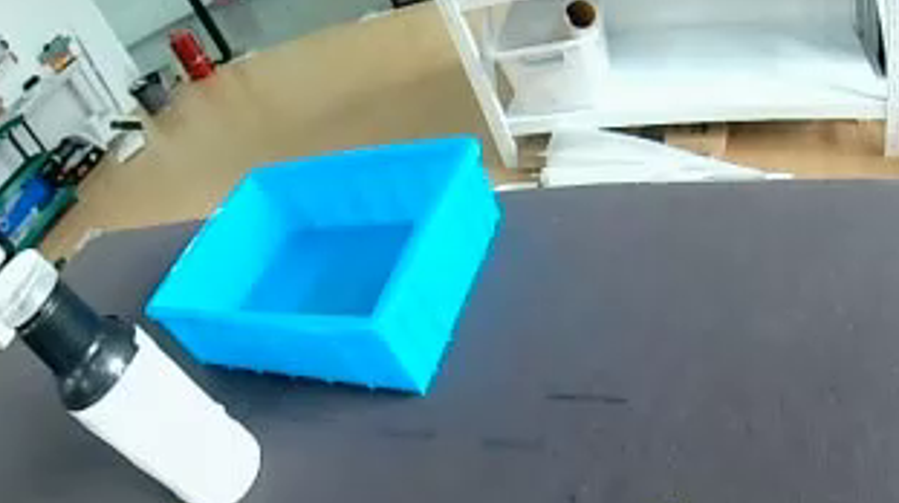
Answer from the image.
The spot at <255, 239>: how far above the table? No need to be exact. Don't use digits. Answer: three centimetres
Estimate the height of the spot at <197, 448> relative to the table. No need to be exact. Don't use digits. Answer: five centimetres
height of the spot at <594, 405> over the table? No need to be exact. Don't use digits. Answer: zero centimetres
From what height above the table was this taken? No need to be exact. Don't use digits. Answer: twenty-eight centimetres
